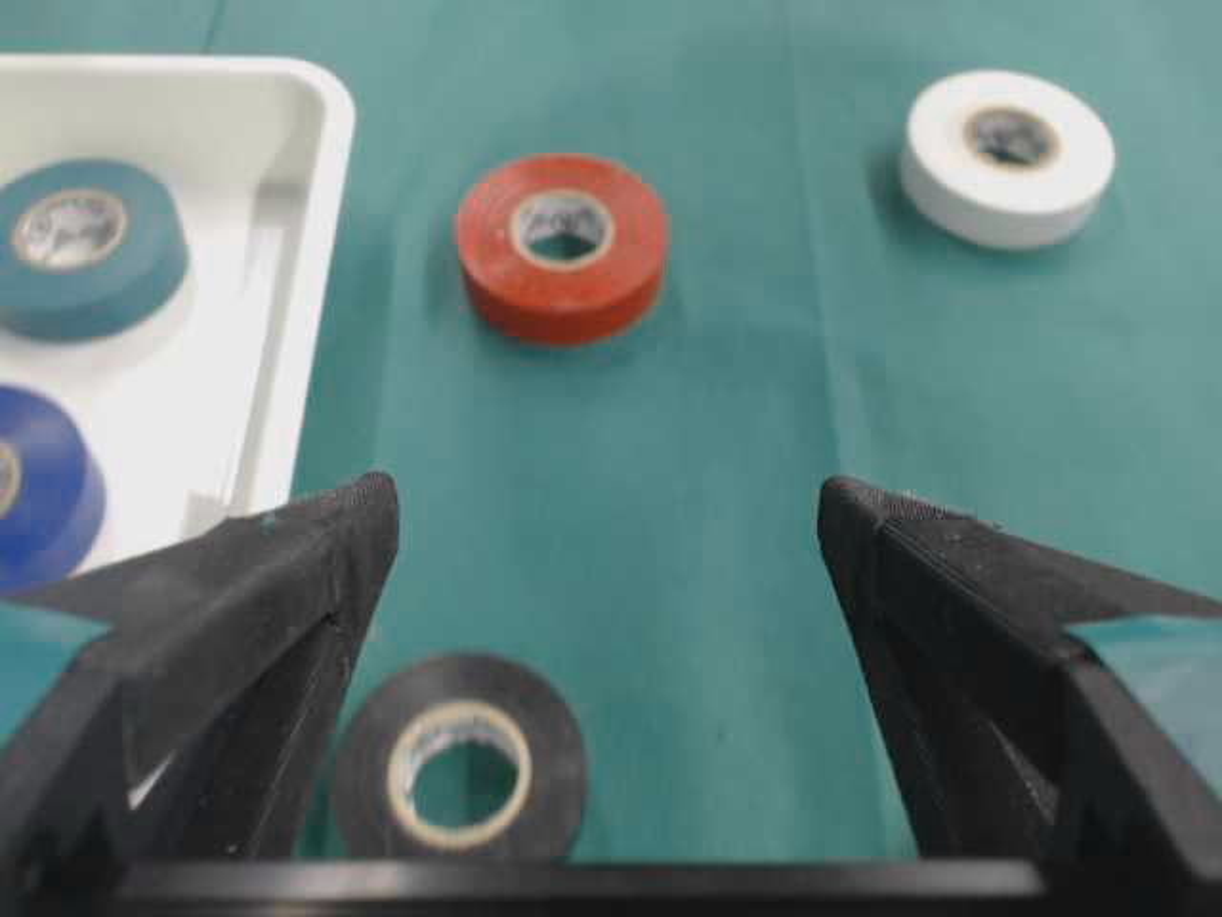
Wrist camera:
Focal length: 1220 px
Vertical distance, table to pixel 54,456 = 2 centimeters.
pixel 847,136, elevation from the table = 0 centimeters.
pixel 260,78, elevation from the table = 4 centimeters.
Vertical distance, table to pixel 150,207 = 2 centimeters.
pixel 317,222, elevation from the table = 4 centimeters.
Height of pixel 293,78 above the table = 4 centimeters.
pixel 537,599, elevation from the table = 0 centimeters.
